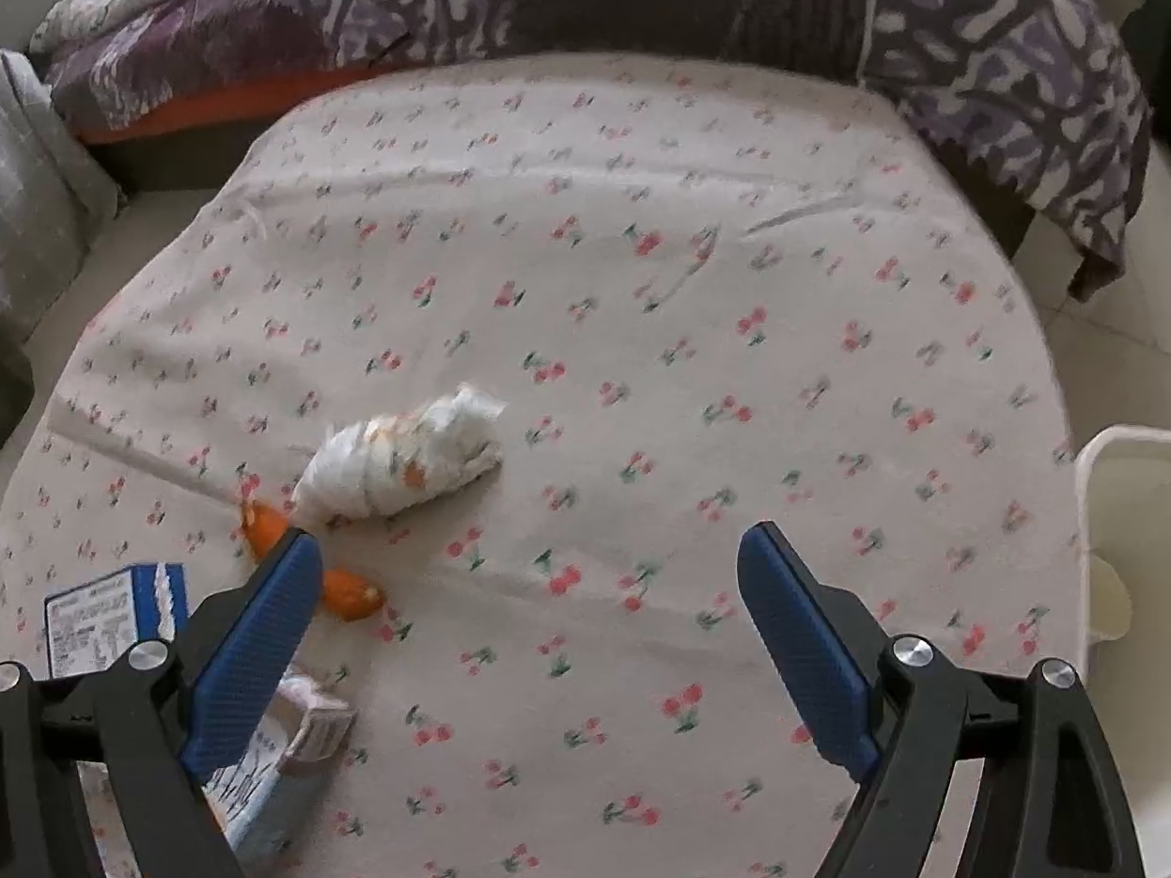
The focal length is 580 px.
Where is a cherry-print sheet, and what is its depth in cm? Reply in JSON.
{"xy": [684, 286], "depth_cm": 24.3}
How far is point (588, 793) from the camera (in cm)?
15.6
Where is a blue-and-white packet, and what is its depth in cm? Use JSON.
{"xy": [106, 610], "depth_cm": 20.9}
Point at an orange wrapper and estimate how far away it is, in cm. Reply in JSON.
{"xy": [346, 587], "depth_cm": 19.3}
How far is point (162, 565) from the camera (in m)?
0.227
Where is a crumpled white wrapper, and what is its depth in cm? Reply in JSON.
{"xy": [407, 460], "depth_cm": 20.5}
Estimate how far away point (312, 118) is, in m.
0.411
